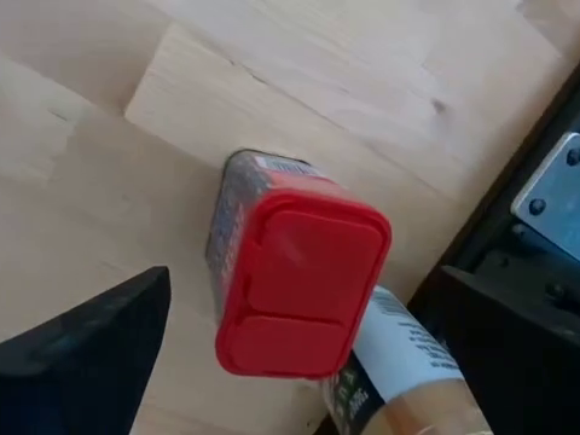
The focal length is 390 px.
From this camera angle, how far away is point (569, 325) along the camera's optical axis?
73 mm

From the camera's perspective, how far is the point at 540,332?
0.077 meters

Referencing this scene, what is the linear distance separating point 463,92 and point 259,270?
0.501 ft

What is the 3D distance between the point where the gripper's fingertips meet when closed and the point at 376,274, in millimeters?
31

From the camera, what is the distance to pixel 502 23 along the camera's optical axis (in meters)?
0.198

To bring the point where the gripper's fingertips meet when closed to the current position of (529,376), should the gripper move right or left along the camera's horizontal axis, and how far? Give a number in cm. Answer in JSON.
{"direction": "right", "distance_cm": 4.3}

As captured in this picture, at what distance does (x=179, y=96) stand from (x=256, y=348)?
115 mm

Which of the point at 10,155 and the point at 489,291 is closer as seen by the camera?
the point at 489,291

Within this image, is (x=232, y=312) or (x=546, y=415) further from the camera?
(x=232, y=312)

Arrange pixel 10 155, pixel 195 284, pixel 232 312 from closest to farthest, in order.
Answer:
pixel 232 312 < pixel 10 155 < pixel 195 284

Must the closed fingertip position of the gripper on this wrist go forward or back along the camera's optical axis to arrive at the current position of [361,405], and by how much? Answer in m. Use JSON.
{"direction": "forward", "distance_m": 0.044}

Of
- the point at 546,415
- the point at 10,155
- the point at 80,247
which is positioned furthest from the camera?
the point at 80,247

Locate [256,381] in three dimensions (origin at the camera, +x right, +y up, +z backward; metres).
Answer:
(-0.021, -0.100, -0.240)

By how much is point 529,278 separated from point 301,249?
0.435 ft

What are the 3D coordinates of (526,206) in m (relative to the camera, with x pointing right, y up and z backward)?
(0.124, 0.006, -0.212)

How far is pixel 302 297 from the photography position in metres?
0.127

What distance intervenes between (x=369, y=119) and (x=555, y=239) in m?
0.115

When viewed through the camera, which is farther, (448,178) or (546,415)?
(448,178)

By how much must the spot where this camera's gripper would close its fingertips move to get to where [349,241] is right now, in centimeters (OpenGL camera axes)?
(1.3, 1.1, -1.4)

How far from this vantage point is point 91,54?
0.531 feet

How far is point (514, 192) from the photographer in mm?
218

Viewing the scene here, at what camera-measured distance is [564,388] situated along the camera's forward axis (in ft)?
0.238

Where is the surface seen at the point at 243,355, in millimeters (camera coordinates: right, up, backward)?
(-16, -46, -129)

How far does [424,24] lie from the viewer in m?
0.189

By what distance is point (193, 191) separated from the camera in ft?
0.628

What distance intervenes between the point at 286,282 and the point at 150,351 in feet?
0.157

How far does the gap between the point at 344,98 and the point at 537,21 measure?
105 millimetres
